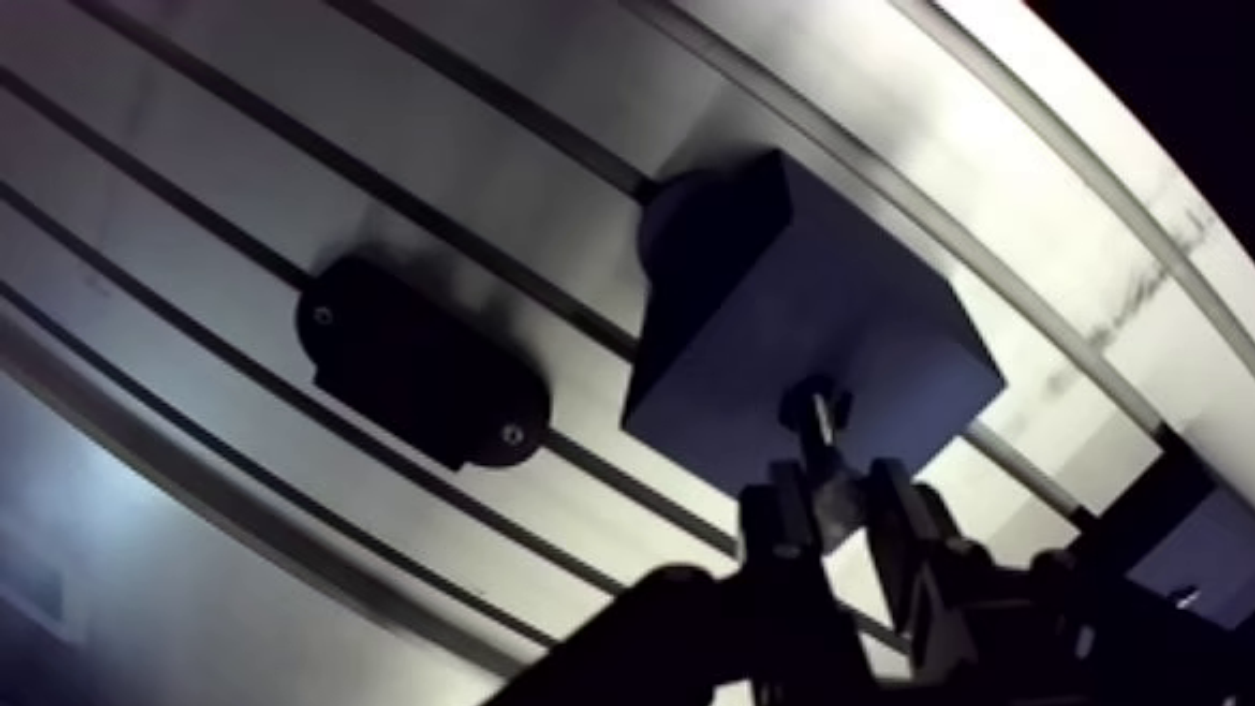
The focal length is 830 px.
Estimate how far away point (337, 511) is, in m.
0.33
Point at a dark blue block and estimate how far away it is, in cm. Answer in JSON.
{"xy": [792, 295], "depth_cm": 19.8}
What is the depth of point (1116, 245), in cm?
25.3
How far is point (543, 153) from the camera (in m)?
0.25
